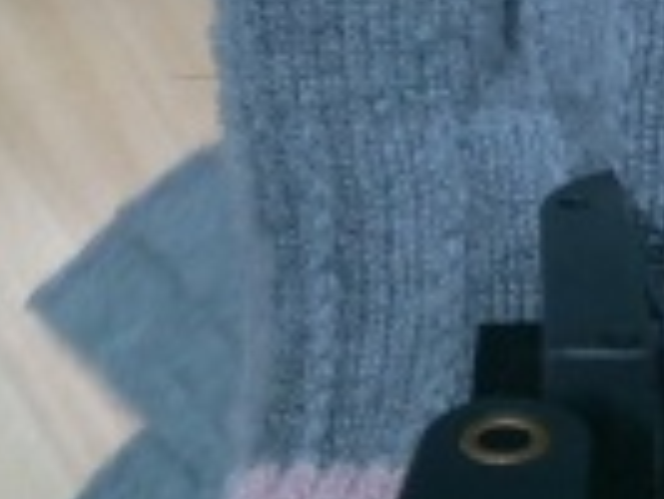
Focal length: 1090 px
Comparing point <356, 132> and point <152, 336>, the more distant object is point <152, 336>.
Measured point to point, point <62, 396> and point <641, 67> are 0.16 m apart.
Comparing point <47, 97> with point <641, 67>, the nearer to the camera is point <641, 67>.
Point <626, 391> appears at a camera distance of 0.07 m.
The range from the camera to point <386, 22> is 0.13 m.
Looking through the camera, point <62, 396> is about 0.24 m away.
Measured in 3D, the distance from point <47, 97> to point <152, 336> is 0.06 m.
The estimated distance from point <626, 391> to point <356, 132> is 0.07 m.
